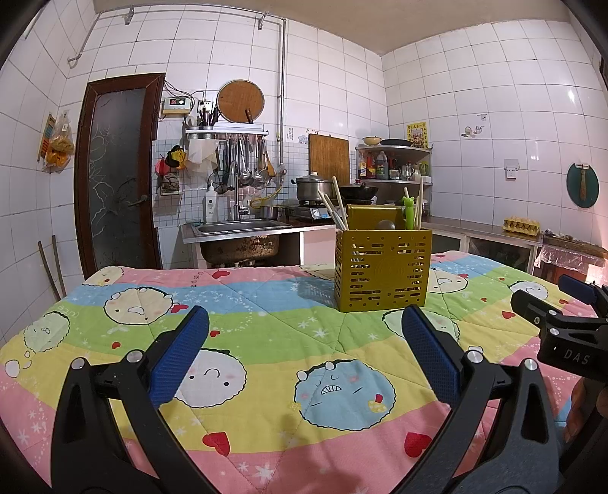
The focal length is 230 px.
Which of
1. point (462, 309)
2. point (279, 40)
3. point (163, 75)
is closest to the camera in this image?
point (462, 309)

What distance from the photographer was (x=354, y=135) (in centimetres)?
209.1

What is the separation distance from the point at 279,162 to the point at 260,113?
427mm

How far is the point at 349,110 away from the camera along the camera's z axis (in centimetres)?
201.3

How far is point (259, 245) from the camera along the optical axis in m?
1.241

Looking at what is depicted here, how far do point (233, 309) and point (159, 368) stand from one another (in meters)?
0.302

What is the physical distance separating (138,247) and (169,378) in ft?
5.499

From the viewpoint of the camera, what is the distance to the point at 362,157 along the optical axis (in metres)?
2.142

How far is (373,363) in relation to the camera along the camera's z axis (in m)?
0.227

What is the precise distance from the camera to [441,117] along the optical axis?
174.3cm

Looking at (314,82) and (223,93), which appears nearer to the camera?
(223,93)

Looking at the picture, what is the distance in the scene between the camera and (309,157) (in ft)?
6.104

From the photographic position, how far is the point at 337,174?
6.614ft

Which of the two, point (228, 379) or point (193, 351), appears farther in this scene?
point (228, 379)

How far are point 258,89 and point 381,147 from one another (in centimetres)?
119.6

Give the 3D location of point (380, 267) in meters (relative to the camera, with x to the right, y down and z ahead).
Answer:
(0.118, 0.039, 0.345)

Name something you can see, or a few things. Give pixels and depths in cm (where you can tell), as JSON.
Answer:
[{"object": "green frog-topped utensil", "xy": [409, 211], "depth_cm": 39.1}, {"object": "yellow utensil holder", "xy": [383, 269], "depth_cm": 34.6}, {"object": "pot", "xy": [313, 186]}, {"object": "dark glazed door", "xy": [117, 171], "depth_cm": 116.5}, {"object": "quilted cover", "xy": [265, 315], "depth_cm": 33.9}, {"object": "steel sink", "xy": [239, 227]}]

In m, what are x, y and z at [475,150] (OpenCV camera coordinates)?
(1.502, -0.800, 1.527)
